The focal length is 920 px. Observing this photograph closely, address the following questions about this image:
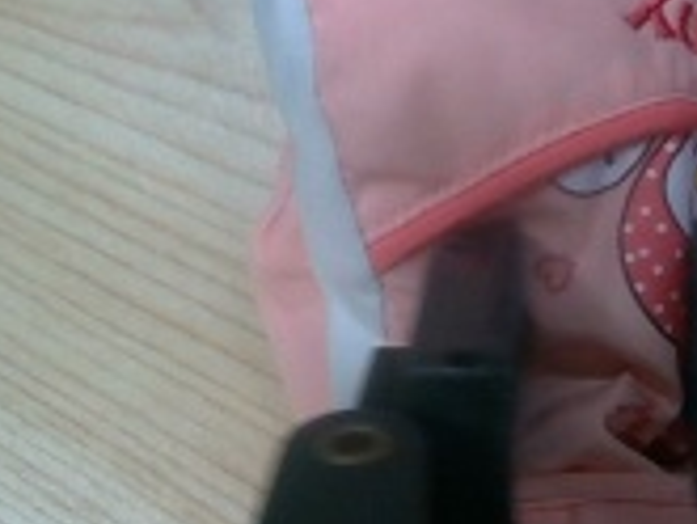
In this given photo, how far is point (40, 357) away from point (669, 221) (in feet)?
0.309

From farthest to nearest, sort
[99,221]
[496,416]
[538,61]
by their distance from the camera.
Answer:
[99,221]
[538,61]
[496,416]

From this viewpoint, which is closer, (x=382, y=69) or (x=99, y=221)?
(x=382, y=69)

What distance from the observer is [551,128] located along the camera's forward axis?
9.4 cm

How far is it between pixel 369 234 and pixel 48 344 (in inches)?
2.57

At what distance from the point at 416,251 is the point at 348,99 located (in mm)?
17

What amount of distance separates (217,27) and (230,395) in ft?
0.203

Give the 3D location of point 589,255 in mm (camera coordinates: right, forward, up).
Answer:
(26, 96, 1)

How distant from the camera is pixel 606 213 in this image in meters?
0.096

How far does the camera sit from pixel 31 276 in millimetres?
148

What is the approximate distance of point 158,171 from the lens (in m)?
0.151

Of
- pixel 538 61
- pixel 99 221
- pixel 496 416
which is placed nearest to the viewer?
pixel 496 416

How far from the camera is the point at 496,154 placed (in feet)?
0.313

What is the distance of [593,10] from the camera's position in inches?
3.76

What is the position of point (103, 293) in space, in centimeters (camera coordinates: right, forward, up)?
(-3.5, 14.5, -0.5)

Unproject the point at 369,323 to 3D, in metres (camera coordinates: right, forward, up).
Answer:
(0.003, 0.101, -0.007)

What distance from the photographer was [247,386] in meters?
0.136

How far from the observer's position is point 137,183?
151mm

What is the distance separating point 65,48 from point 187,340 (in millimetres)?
56

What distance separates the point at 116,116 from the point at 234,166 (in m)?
0.022

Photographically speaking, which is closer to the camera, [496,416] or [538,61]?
[496,416]

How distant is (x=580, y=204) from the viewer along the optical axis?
0.096 metres
